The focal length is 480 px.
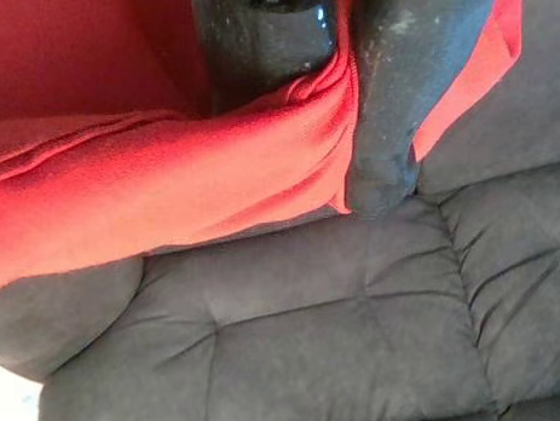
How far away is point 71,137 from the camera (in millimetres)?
62

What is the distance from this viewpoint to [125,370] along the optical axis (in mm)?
726

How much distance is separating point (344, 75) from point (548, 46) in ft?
1.768

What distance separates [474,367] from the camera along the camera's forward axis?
2.295 ft

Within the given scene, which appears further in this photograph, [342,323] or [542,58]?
[342,323]

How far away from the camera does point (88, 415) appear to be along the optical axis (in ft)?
2.350

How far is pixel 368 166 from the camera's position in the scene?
75mm

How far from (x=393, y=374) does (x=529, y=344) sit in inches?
7.84

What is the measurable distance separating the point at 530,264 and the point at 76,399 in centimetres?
71.8

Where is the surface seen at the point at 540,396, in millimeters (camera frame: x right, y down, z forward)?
(370, 264, 679)

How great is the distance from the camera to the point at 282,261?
0.738 meters

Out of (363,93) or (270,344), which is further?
(270,344)

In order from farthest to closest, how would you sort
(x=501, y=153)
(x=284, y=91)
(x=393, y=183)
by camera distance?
(x=501, y=153), (x=393, y=183), (x=284, y=91)

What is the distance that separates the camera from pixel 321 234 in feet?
2.438

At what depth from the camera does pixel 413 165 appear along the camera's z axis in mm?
80

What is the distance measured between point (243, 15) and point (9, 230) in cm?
4.2

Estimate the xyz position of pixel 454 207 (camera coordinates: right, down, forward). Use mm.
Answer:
(275, -5, 752)

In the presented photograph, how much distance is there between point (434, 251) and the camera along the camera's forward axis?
73.9 centimetres

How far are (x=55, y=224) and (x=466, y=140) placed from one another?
25.30 inches

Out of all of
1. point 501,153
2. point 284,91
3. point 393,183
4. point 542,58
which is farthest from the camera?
point 501,153

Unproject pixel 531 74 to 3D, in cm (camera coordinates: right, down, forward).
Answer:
(28.1, -15.2, 52.6)

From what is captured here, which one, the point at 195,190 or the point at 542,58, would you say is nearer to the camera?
the point at 195,190

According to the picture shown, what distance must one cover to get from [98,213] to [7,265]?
0.057 ft
